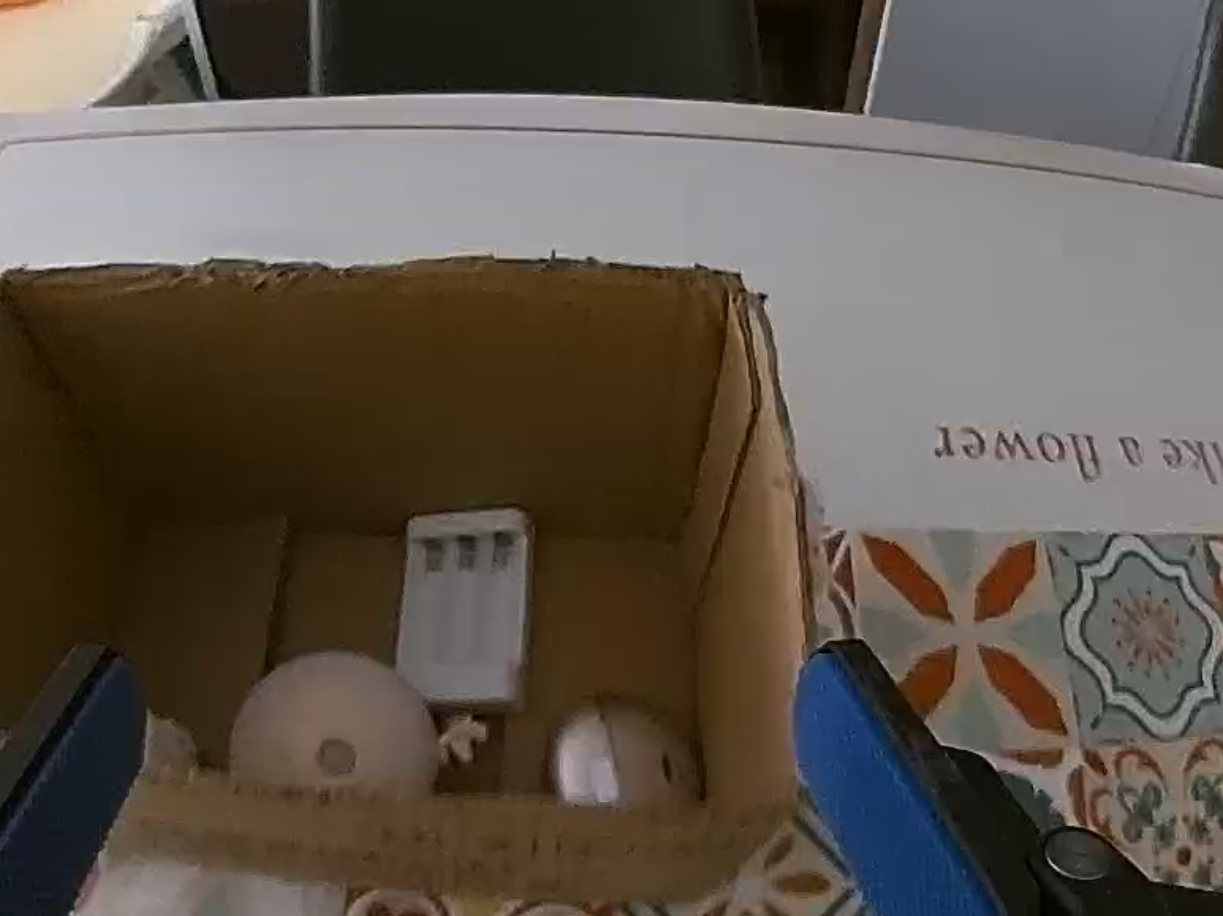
Q: Is a right pan the correct fix for the beige dome being off-centre?
A. yes
B. no
A: B. no
Q: To push the beige dome out of the shot without it ever being centred, should the camera turn left or right?
A. left
B. right
A: B. right
